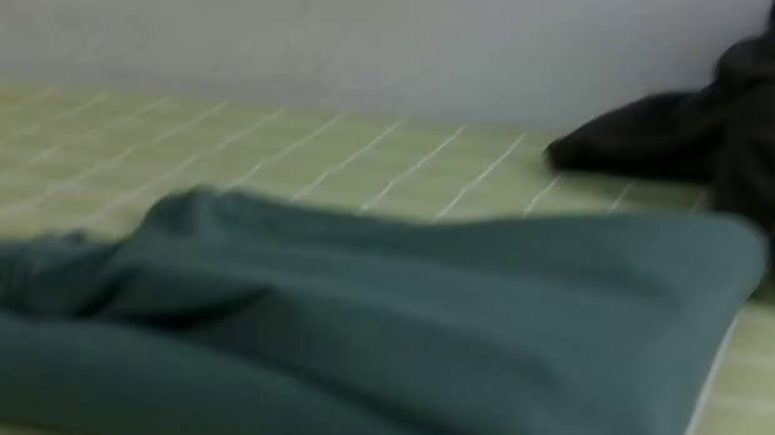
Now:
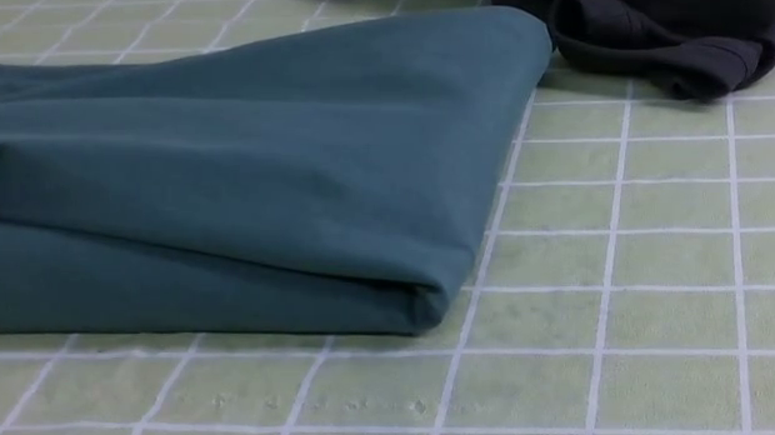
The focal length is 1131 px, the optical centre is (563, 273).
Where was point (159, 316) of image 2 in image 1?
out of view
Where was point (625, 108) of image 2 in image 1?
out of view
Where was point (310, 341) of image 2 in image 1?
out of view
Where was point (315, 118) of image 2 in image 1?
[536, 307]
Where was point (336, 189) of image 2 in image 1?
[548, 385]
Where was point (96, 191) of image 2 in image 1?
[335, 350]
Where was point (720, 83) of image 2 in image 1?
out of view
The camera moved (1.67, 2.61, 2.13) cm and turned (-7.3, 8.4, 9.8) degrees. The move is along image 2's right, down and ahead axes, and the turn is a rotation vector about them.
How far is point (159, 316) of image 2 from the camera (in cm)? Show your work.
In image 1: out of view, so can't triangulate
Depth by eye ≈ 43.2 cm
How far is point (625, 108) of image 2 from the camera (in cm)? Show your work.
In image 1: out of view, so can't triangulate
Depth by eye ≈ 57.7 cm
